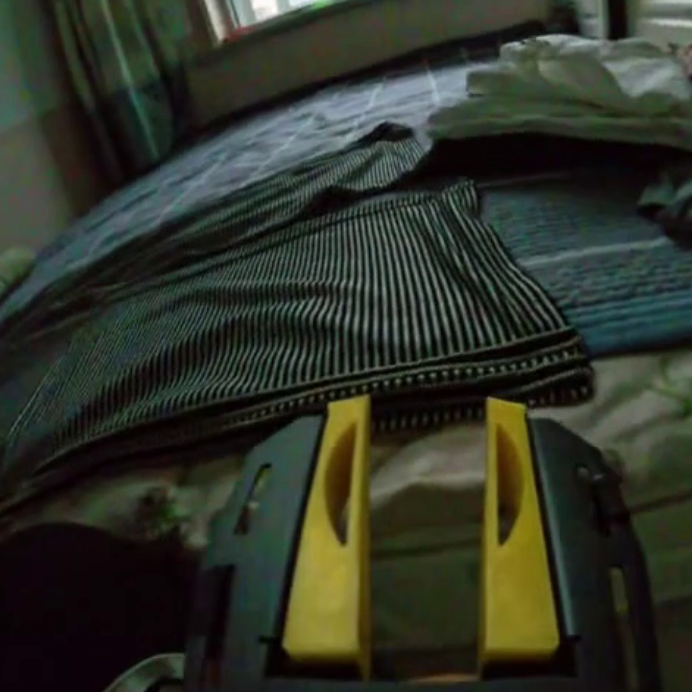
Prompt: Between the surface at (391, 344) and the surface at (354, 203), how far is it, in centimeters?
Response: 55.7 cm.

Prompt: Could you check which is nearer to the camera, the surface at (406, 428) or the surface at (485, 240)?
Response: The surface at (406, 428).

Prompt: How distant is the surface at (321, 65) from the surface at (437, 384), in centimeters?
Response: 367.8 cm.

